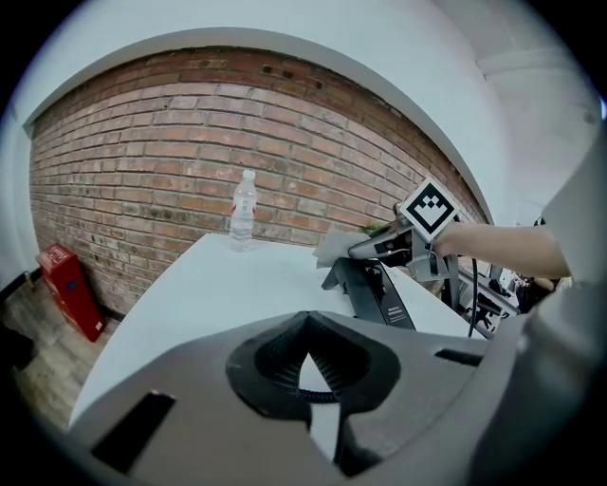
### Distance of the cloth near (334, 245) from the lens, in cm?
about 29.2 centimetres

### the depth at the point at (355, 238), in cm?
about 27.2 centimetres

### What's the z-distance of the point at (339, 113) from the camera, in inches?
about 16.9 inches

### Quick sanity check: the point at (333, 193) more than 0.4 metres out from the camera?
yes

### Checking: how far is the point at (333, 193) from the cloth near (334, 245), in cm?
about 32.0 centimetres

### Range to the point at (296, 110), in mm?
about 398 millimetres

